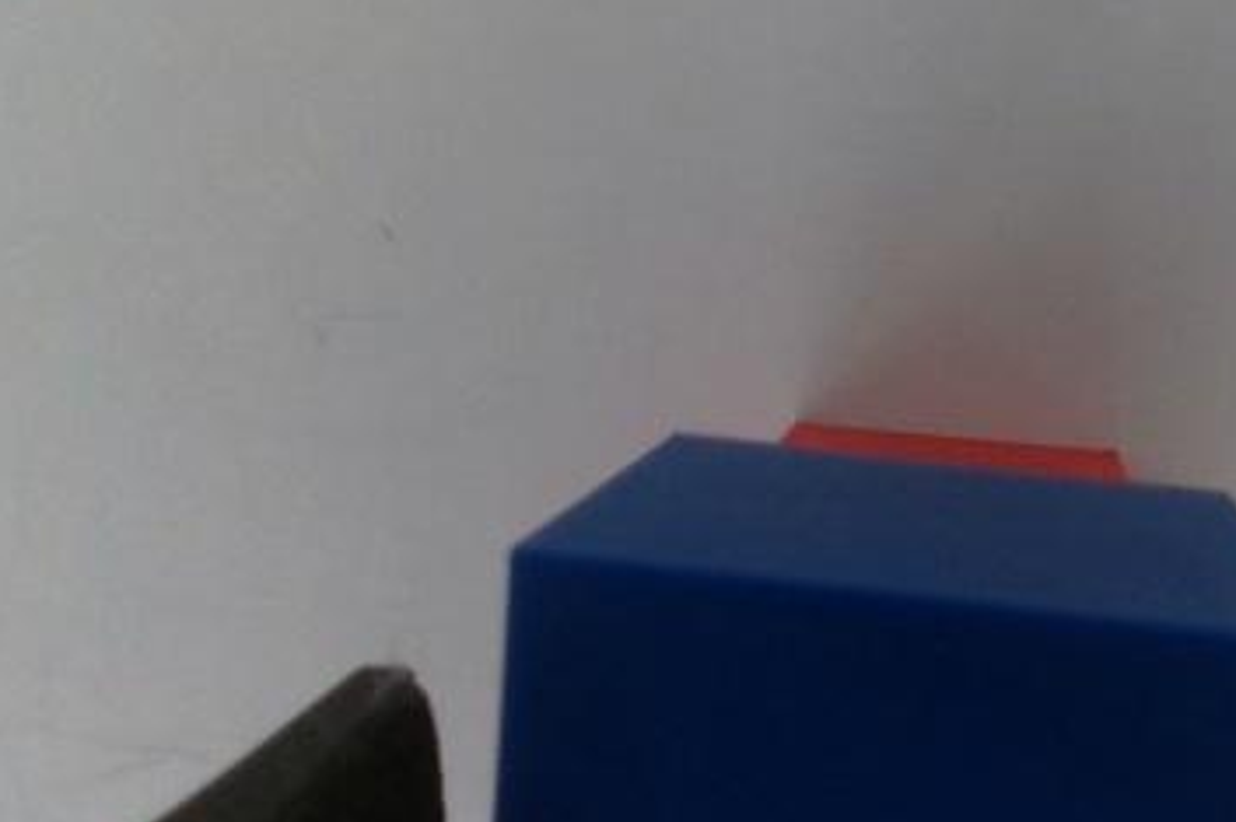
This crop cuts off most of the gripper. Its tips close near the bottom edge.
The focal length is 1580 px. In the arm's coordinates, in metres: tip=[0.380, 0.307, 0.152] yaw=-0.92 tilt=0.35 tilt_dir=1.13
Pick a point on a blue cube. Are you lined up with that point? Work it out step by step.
Blue cube: at (908, 736)
Going straight down, the gripper lands at: (937, 716)
Offset right in the image ~ -0.002 m
Offset up in the image ~ -0.002 m
Image right, in the arm's axes = (cos(yaw), sin(yaw)) = (cos(-0.92), sin(-0.92)) = (0.606, -0.796)
Image up, in the arm's axes = (-sin(yaw), cos(yaw)) = (0.796, 0.606)
Move = offset right * image right + offset up * image up = -0.002 * (0.606, -0.796) + (-0.002) * (0.796, 0.606) = (-0.003, 0.000) m
Target = tip + move = (0.380, 0.307) + (-0.003, 0.000) = (0.377, 0.307) m
Distance to move = sqrt((-0.003)**2 + 0.000**2) = 0.003 m
Lined up (within 0.02 m)? 0.003 < 0.02, so yes
